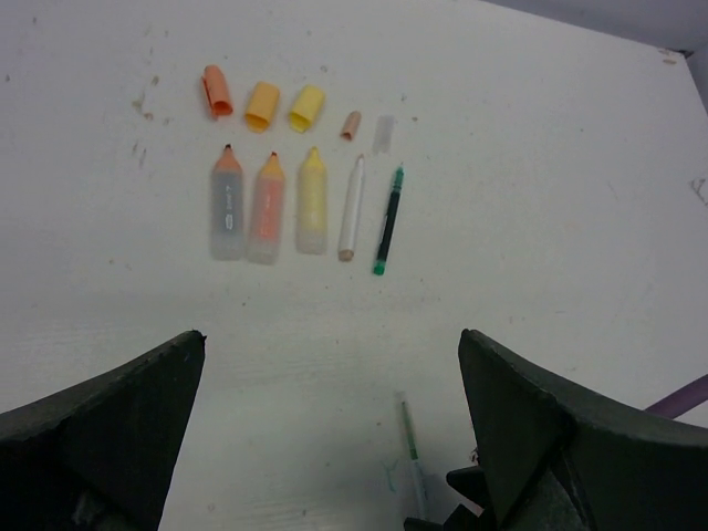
Input: Can you estimate how far the white pen @ column 352, row 208 is from point column 132, row 335?
Output: around 8 inches
Input: Let me check the distance from the dark green pen @ column 387, row 219 to point column 683, row 353.
Output: around 15 inches
Input: Point column 683, row 353 or the dark green pen @ column 387, row 219: which one is nearer the camera?
Output: the dark green pen @ column 387, row 219
